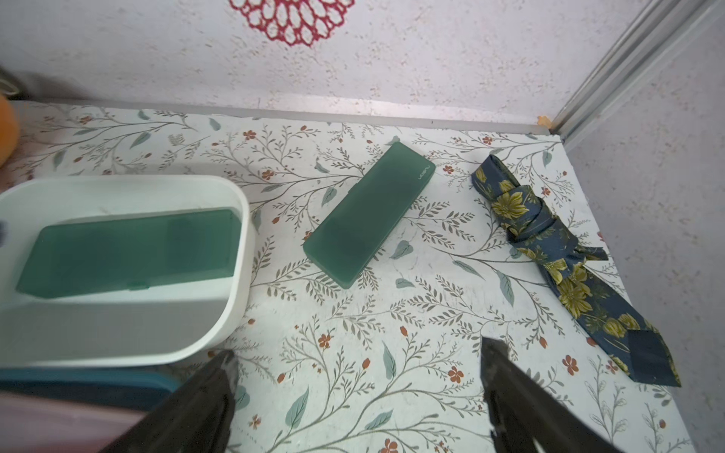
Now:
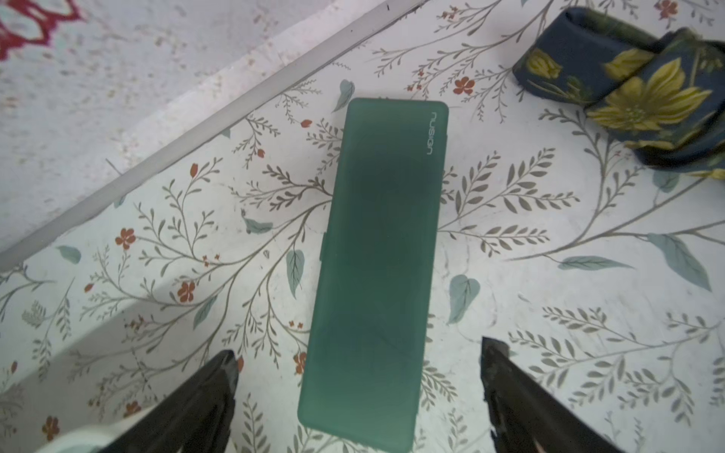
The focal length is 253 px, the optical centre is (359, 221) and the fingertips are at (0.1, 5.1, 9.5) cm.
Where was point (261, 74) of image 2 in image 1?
[357, 111]
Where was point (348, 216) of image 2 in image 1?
[367, 186]
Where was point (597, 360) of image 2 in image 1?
[450, 309]
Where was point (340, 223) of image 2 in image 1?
[361, 187]
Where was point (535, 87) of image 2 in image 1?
[476, 185]
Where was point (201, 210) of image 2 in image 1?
[296, 145]
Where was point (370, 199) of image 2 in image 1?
[383, 182]
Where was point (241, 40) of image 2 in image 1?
[359, 92]
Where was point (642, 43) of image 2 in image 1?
[514, 182]
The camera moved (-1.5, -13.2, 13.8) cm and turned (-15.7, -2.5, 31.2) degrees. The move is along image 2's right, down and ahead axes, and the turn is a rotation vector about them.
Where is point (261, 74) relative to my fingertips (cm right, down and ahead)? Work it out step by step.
In image 1: (357, 111)
Lens distortion: small, but non-square pixels can throw off triangulation
Depth by eye ≈ 23.8 cm
Right of the camera ≈ -9.2 cm
Down from the camera ≈ -12.9 cm
Offset = (right, down, depth) - fingertips = (-9.2, -12.9, 23.8) - (0.1, 5.1, 9.5) = (-9.3, -18.0, 14.3) cm
Would closing now pinch that exact spot? no
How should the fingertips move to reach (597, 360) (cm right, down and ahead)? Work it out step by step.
In image 1: (450, 309)
Lens distortion: small
Without the rotation = (450, 309) rotated by (15.7, 2.5, -31.2) degrees = (474, 179)
Disparity in y = 179 - 360 = -181 px
Pixels from centre = 179 - 221 = -42 px
Depth = (focal length × move down - pixels from centre × move ahead) / disparity = (253 × (-13.2) - (-42) × 13.8) / (-181) = (-3339.6 - (-579.6)) / (-181) = -2760 / (-181) = 15.2 cm
Right of the camera ≈ 14.3 cm
Down from the camera ≈ 7.8 cm
Offset = (right, down, depth) - fingertips = (14.3, 7.8, 15.2) - (0.1, 5.1, 9.5) = (14.2, 2.7, 5.7) cm
Would closing now pinch that exact spot? no
